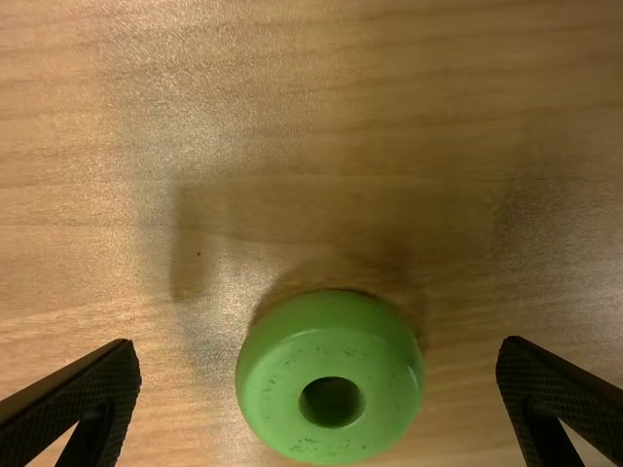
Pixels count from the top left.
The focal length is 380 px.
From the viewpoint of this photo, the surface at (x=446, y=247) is 4 inches away.
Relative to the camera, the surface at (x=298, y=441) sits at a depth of 4 inches.
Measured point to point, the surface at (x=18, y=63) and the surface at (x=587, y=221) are 6 inches apart.
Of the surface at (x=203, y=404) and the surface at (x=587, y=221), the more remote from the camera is the surface at (x=203, y=404).
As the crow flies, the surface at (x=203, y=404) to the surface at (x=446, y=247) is 4 inches.
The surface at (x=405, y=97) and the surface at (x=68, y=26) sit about 3 inches from each other.
